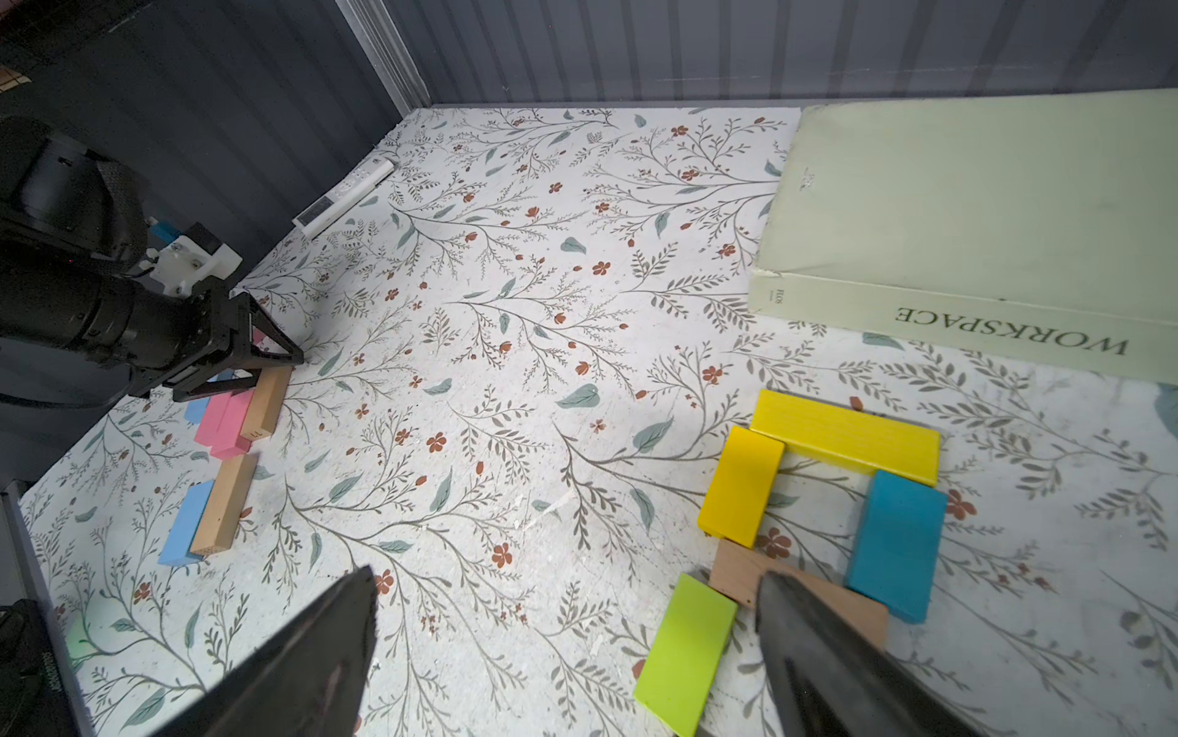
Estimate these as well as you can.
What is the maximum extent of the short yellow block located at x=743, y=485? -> 60 mm
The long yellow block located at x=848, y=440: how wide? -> 31 mm
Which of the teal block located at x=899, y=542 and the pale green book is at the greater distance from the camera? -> the pale green book
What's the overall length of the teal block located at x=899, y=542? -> 58 mm
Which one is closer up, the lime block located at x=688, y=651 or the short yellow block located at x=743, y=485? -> the lime block
